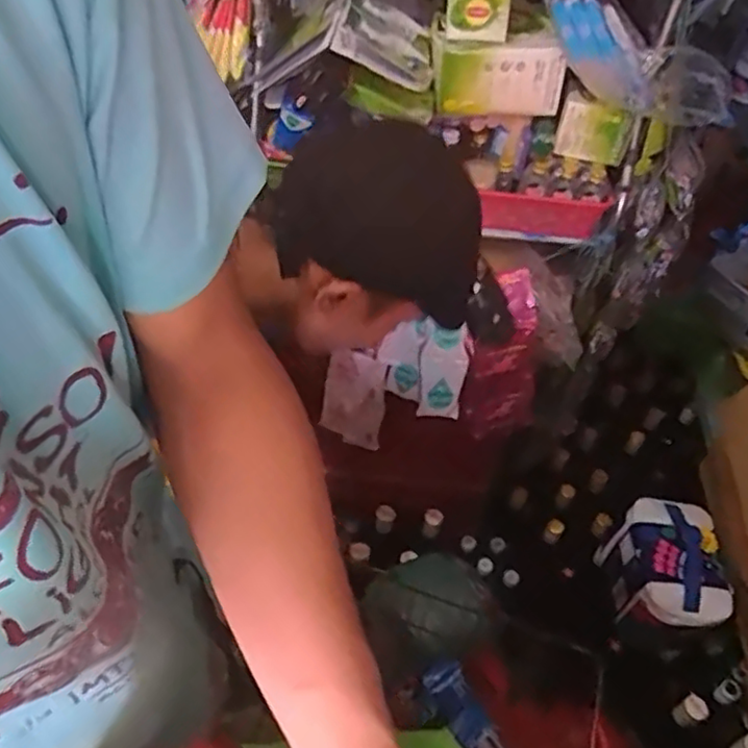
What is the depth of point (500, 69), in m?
0.761
